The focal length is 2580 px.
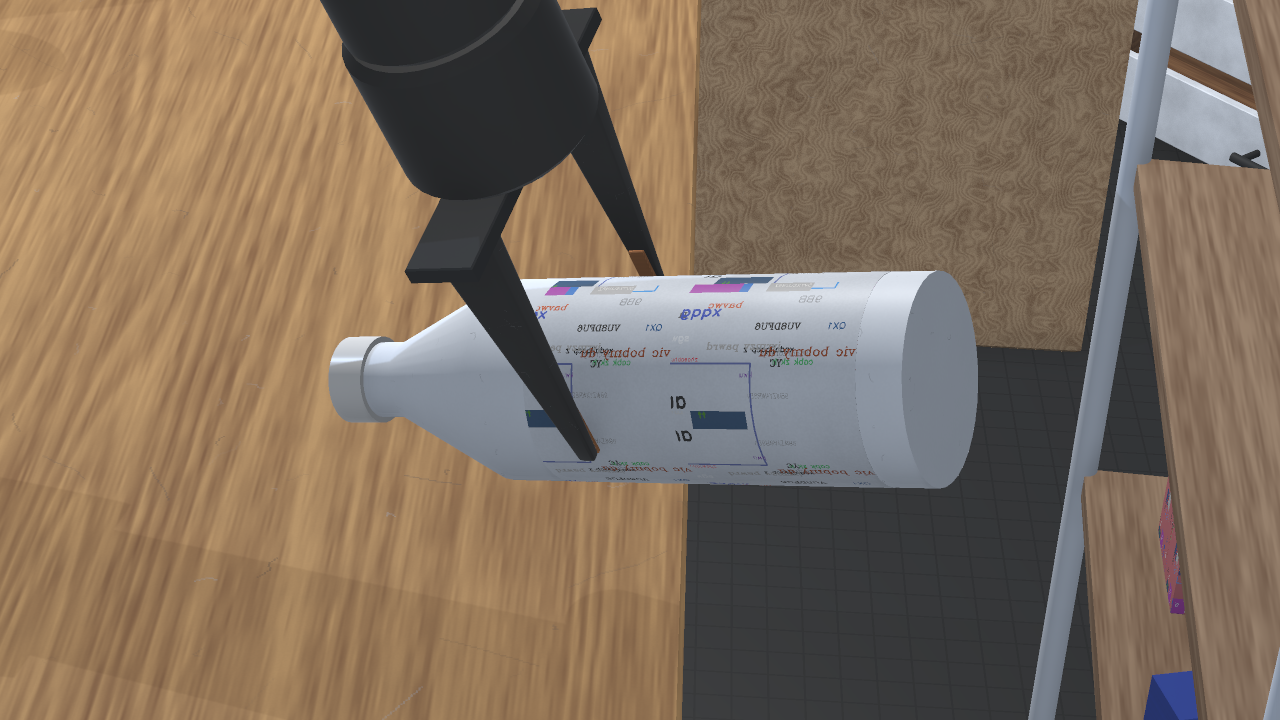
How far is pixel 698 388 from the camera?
80.4 cm

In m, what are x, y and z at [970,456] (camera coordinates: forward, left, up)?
(2.370, -0.303, -0.089)

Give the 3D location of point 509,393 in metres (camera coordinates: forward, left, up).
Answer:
(0.836, 0.042, -0.011)

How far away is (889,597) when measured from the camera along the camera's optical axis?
2.183 m

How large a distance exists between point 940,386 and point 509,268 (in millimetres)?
142

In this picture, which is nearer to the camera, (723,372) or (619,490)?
(723,372)

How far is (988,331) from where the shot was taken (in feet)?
8.269

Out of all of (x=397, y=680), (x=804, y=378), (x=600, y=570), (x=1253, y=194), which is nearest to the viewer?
(x=804, y=378)

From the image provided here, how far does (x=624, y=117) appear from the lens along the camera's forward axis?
4.133 ft

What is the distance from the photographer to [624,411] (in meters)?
0.818

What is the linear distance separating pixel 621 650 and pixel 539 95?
0.806ft

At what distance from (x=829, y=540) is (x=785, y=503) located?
0.210ft

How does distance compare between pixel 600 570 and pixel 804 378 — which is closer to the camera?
pixel 804 378

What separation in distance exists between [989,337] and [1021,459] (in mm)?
191

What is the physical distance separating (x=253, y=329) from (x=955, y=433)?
372 millimetres

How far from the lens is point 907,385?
30.63 inches

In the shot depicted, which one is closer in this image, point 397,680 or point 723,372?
point 723,372

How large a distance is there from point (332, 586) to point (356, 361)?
9.4 centimetres

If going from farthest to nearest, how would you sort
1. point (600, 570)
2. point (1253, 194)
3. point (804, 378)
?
point (1253, 194)
point (600, 570)
point (804, 378)

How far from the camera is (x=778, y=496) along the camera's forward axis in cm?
230.1

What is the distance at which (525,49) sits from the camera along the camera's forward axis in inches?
28.82

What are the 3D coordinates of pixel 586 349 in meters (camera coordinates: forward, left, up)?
(0.824, 0.017, 0.003)

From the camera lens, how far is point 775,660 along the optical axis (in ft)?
6.903
